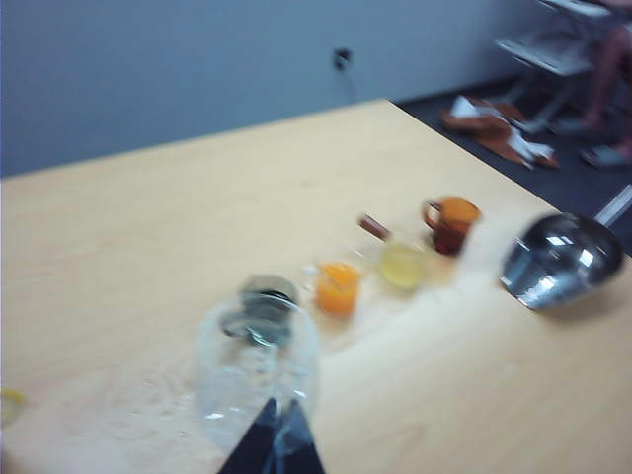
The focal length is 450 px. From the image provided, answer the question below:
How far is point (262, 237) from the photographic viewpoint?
61.0 centimetres

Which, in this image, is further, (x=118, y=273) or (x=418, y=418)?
(x=118, y=273)

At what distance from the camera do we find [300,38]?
81.92 inches

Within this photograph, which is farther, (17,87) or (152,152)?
(17,87)

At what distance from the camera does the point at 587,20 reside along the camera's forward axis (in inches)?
104.37

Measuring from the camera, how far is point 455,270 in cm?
60.7

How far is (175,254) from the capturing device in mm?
568

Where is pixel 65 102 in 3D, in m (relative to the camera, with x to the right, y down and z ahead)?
(-0.940, -0.494, 1.637)

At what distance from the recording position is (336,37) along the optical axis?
220.1cm

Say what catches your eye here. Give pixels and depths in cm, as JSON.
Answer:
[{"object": "light-wood table", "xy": [474, 376], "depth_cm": 48.2}, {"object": "shiny silver metal ice scoop", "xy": [561, 261], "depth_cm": 57.3}]

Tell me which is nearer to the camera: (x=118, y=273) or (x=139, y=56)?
(x=118, y=273)

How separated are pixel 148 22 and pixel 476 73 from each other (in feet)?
7.372

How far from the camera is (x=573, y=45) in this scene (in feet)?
9.459

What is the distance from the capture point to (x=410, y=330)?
0.521 m

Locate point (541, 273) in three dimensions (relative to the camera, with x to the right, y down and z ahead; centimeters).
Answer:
(27.6, 4.4, 57.4)

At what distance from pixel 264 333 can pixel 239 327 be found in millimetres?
26

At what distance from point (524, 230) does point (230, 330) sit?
1.399 feet

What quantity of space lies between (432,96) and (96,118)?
2012 millimetres
